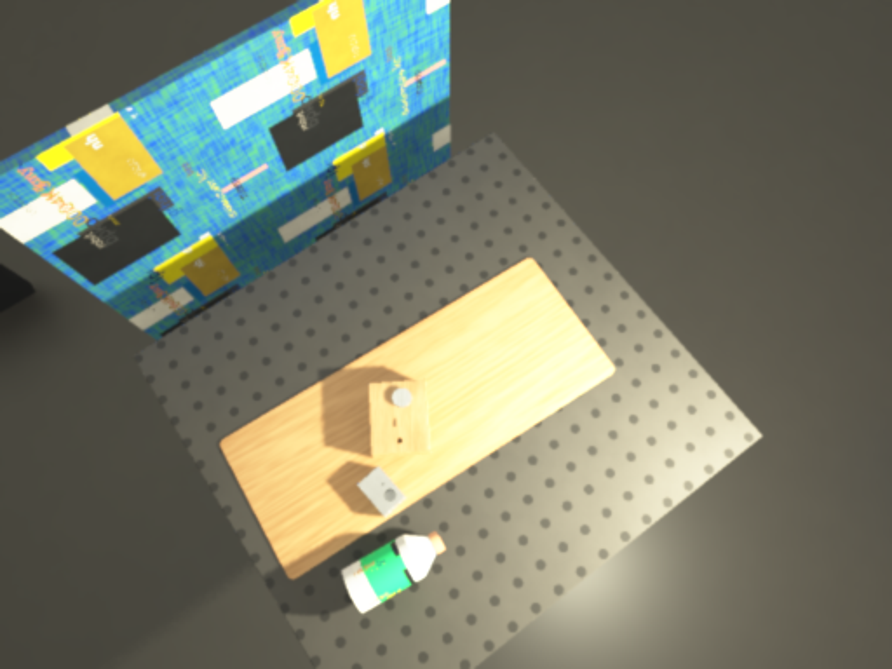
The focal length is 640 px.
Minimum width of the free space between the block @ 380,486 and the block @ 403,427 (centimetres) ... 1.5
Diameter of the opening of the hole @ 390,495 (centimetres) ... 1.9
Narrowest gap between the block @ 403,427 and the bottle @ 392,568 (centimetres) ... 11.7
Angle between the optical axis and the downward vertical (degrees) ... 19
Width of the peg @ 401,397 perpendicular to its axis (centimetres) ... 3.0
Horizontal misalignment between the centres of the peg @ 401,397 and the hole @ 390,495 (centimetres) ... 14.7
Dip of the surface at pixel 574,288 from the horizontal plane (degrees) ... 0
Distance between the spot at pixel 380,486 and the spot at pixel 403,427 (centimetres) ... 9.5
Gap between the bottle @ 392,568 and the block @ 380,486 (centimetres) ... 3.8
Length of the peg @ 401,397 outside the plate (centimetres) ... 0.7
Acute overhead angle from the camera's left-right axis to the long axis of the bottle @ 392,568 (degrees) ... 29
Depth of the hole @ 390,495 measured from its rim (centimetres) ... 1.7
